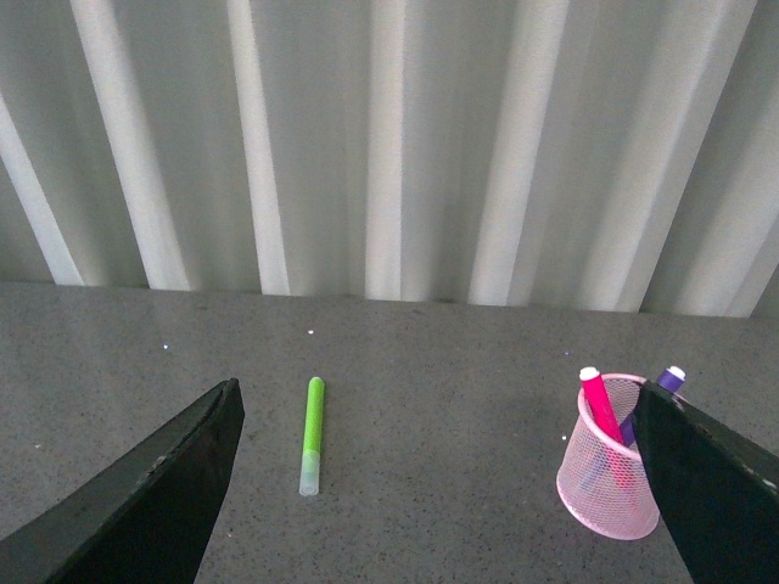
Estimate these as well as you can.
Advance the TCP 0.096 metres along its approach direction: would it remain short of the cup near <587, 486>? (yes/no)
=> yes
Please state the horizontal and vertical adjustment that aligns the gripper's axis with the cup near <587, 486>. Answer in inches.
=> right: 5.8 inches / down: 9.7 inches
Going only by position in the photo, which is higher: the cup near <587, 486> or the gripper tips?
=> the gripper tips
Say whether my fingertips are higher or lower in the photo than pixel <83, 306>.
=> lower
